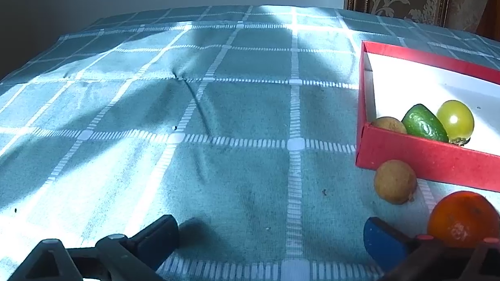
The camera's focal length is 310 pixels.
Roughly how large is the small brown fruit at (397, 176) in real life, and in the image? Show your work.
True span ≈ 2.6 cm
Endpoints: (387, 202), (403, 161)
Apparent span = √((403 − 387)² + (202 − 161)²) = 44 px
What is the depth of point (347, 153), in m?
0.214
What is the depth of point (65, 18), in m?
0.692
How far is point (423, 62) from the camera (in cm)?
31.3
